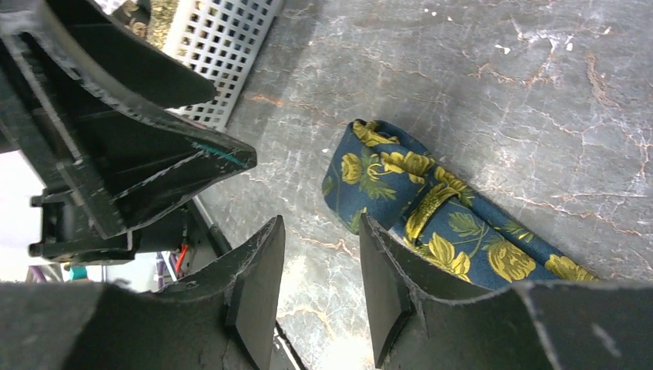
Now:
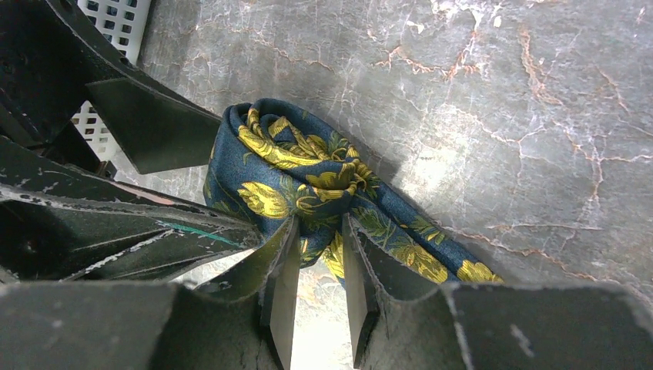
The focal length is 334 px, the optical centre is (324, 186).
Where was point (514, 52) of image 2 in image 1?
[581, 69]
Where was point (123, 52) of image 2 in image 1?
[244, 59]
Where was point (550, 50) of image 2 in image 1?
[611, 68]
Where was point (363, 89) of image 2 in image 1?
[455, 94]
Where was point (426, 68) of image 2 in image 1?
[509, 79]
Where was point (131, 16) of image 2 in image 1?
[257, 31]
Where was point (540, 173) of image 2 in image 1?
[598, 156]
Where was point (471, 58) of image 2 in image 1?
[547, 72]
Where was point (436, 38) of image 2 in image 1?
[519, 58]
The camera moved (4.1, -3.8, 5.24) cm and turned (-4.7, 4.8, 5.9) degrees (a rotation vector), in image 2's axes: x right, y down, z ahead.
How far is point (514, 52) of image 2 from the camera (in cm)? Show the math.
Match in image 1: (581, 69)
Lens distortion: small
Corrected for the turn = (581, 69) rotated by (4.7, -4.8, -5.9) degrees = (533, 21)
Parallax in y = 21 - 52 = -31 px
Pixels from centre = 21 - 186 = -165 px
Depth = (focal length * move down - pixels from centre * move ahead) / parallax = (334 * (-3.8) - (-165) * 5.24) / (-31) = (-1269.2 - (-864.6)) / (-31) = -404.6 / (-31) = 13.1 cm
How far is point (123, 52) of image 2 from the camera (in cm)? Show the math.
Match in image 1: (244, 59)
Lens distortion: small
Corrected for the turn = (244, 59) rotated by (4.7, -4.8, -5.9) degrees = (195, 34)
Parallax in x = 195 - 123 = 72 px
Pixels from centre = 195 - 324 = -129 px
Depth = (focal length * move right - pixels from centre * move ahead) / parallax = (334 * 4.1 - (-129) * 5.24) / 72 = (1369.4 - (-675.96)) / 72 = 2045.36 / 72 = 28.4 cm
